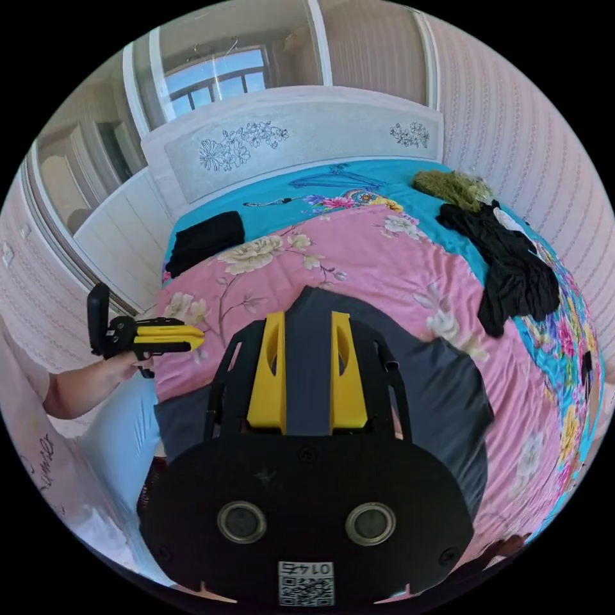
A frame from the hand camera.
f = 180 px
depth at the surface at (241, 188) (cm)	66
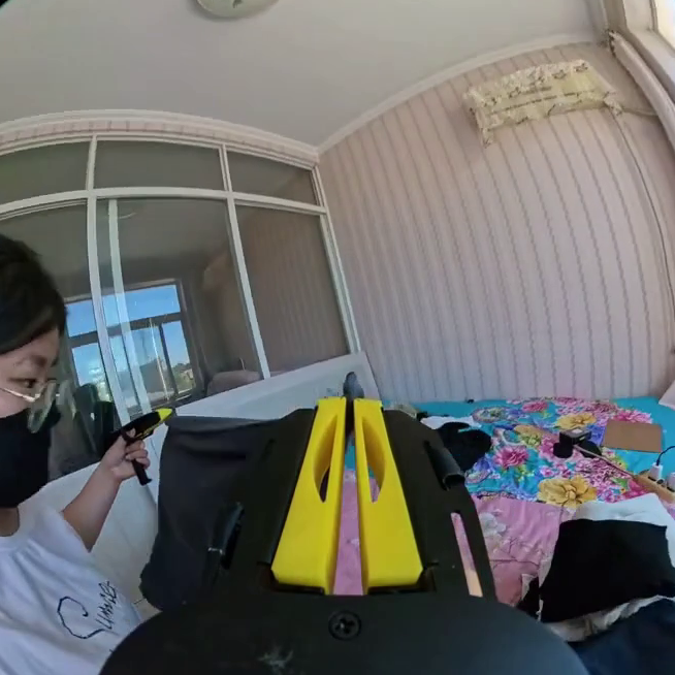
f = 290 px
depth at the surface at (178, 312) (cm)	169
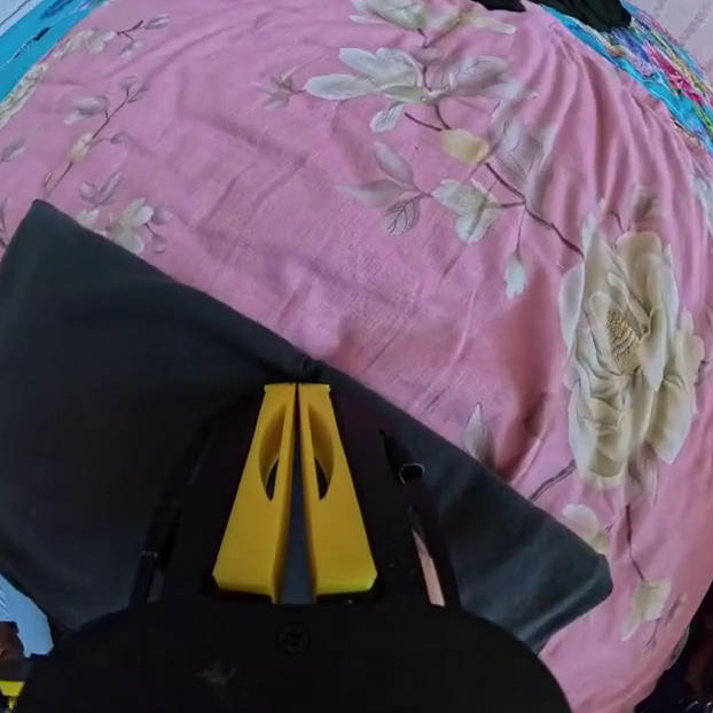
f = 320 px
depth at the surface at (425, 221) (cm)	17
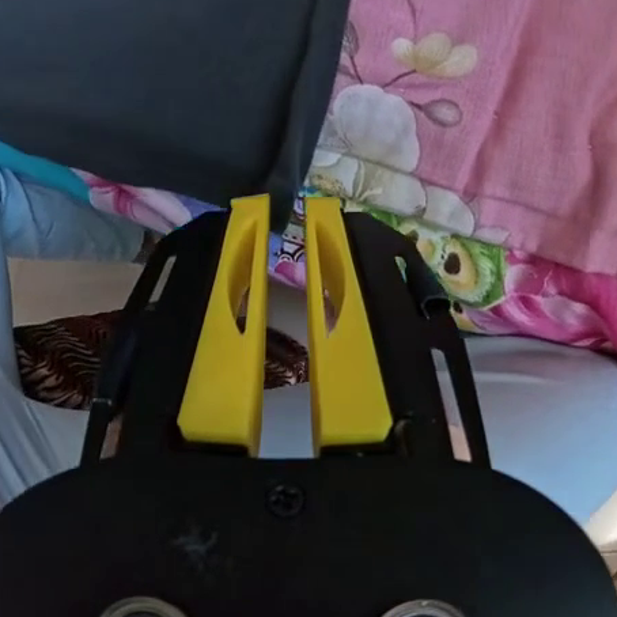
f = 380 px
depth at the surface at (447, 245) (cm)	19
